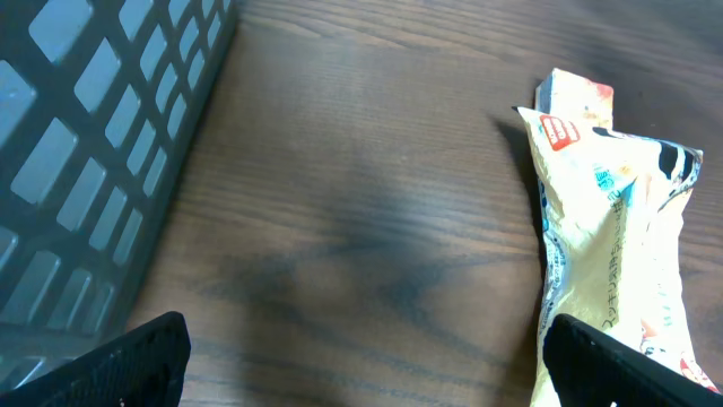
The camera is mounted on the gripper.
offset from gripper axis to the grey basket at (111,61): left by 10.1 centimeters, up by 6.0 centimeters
lateral correction for the packet at (618,176): right by 15.2 centimeters
